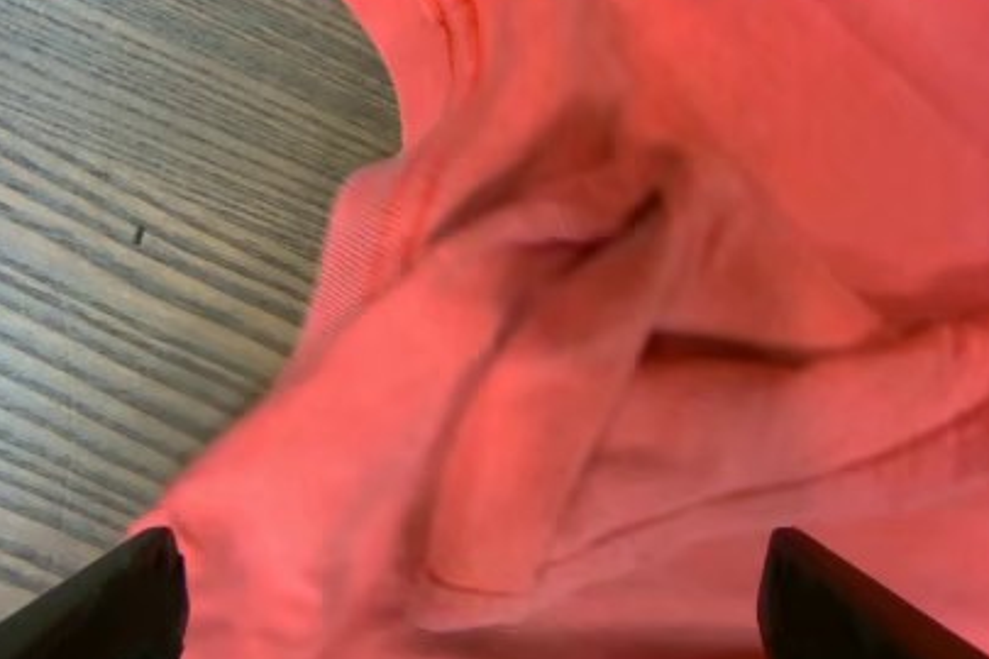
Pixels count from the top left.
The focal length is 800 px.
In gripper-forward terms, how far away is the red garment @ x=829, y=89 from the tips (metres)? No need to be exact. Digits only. 0.11
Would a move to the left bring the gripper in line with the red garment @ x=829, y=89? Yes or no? No.
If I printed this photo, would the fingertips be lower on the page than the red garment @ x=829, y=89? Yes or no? Yes.
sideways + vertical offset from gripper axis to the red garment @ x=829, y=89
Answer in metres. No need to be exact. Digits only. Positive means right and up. (0.08, 0.03)
